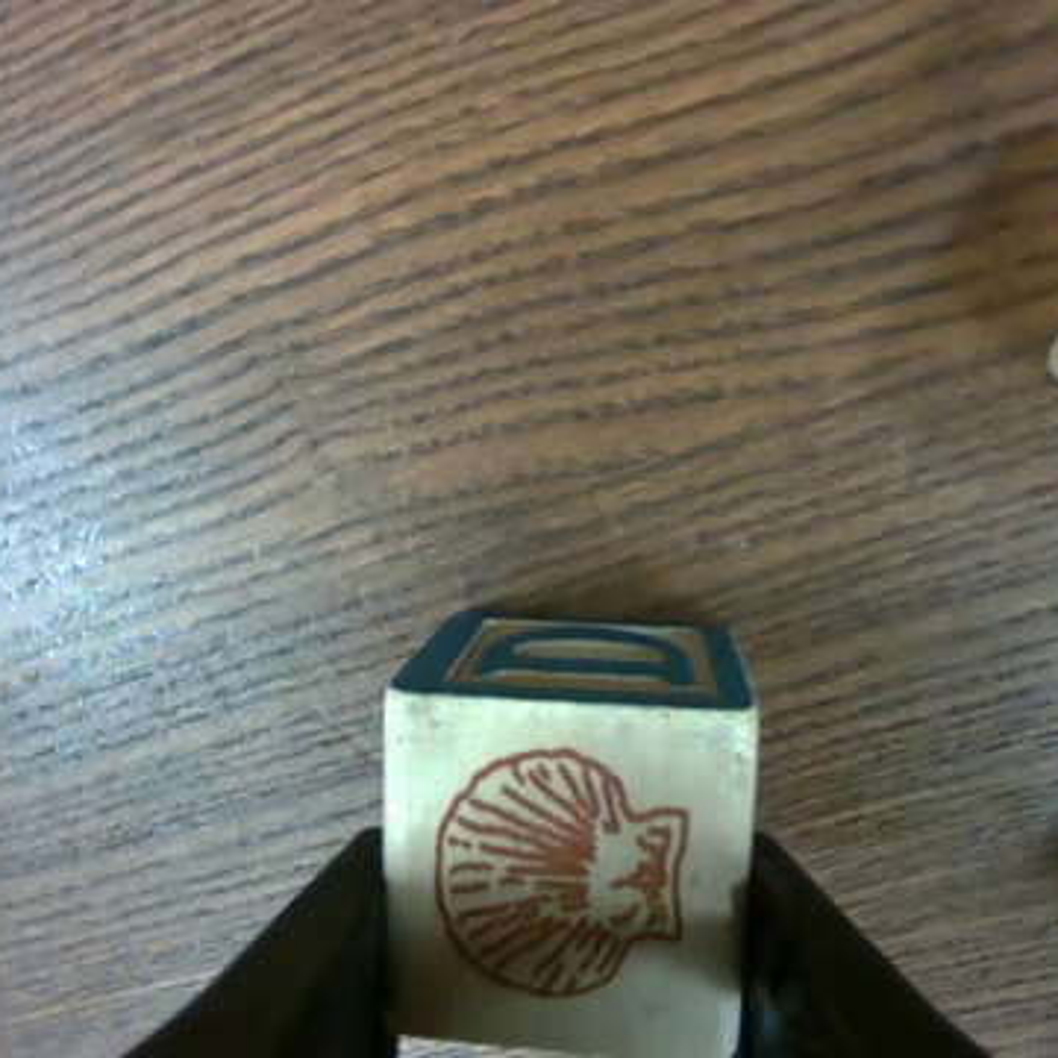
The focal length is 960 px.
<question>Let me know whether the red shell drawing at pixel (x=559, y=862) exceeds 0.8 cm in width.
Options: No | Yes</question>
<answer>Yes</answer>
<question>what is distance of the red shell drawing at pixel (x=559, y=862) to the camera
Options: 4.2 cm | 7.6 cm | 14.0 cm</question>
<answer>7.6 cm</answer>
